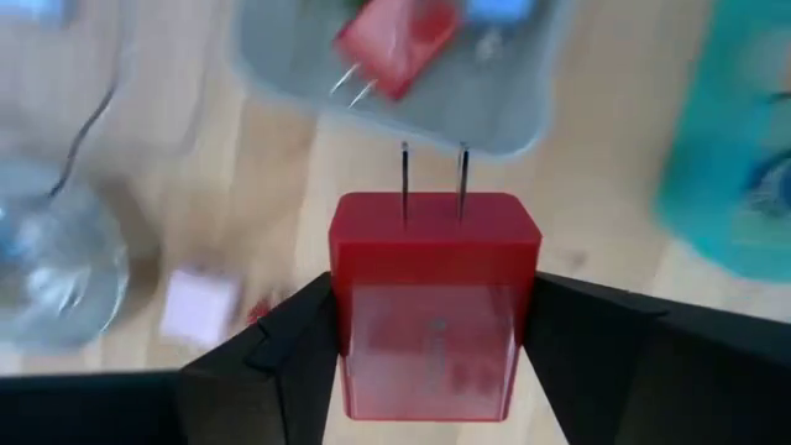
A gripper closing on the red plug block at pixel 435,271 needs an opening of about 42 mm.
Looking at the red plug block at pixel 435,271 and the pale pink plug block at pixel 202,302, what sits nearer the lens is the red plug block.
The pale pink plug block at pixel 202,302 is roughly 40 mm across.
